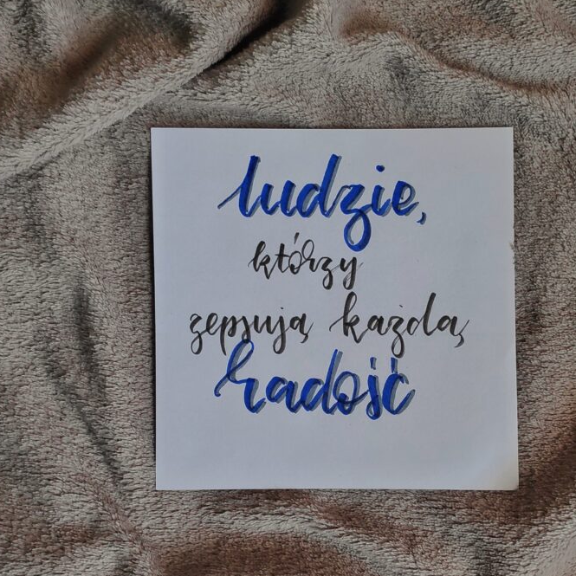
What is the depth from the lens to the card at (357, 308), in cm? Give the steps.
Edge pixels: (153, 308), (516, 308)
Real size across the view: about 8.9 cm
Apparent size = 516 - 153 = 363 px
Focal length: about 620 px
Depth = focal length * real size / apparent size = 620 * 8.9 / 363 = 15.2 cm
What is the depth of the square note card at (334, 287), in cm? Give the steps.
Edge pixels: (153, 310), (516, 310)
Real size across the view: about 8.9 cm
Apparent size = 516 - 153 = 363 px
Depth = focal length * real size / apparent size = 620 * 8.9 / 363 = 15.2 cm
